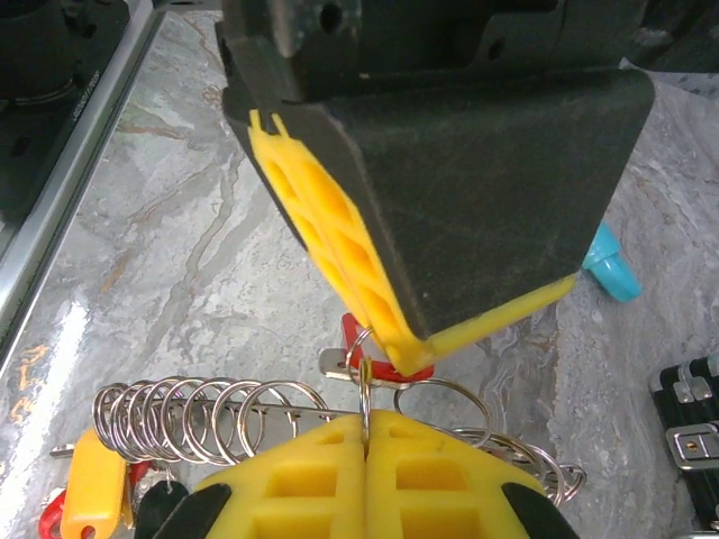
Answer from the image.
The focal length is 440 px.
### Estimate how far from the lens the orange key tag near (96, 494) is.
The photo places the orange key tag near (96, 494) at a depth of 18.3 cm.

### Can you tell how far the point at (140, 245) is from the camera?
The distance between the camera and the point at (140, 245) comes out to 25.4 cm.

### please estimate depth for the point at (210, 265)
In camera coordinates, the point at (210, 265) has a depth of 26.1 cm.

